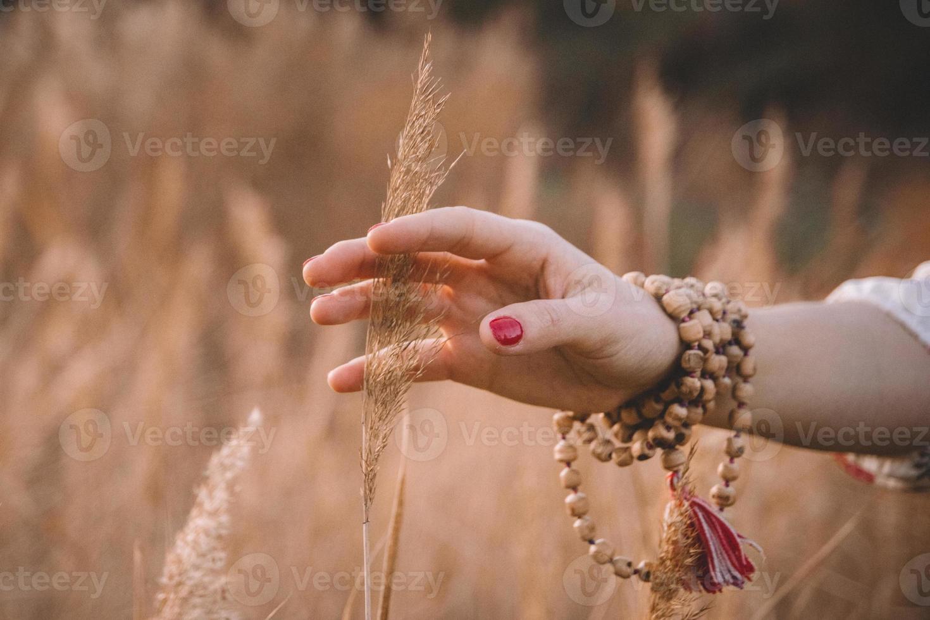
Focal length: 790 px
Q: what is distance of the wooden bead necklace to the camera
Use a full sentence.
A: The image puts the wooden bead necklace at a depth of 390 millimeters.
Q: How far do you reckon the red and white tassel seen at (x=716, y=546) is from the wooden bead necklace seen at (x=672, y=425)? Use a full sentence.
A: The distance of the red and white tassel seen at (x=716, y=546) from the wooden bead necklace seen at (x=672, y=425) is about 74 millimeters.
